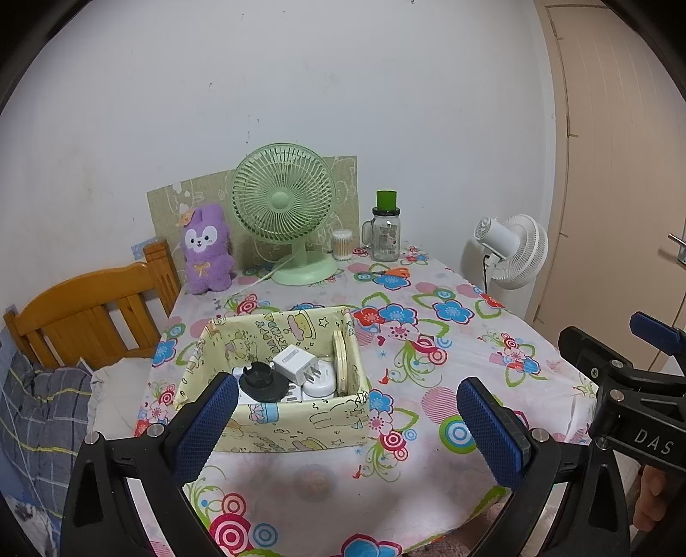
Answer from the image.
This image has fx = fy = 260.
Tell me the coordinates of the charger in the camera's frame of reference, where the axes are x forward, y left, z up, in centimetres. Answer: (32.0, 6.2, -8.0)
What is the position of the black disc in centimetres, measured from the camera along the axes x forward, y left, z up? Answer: (30.4, 10.2, -9.9)
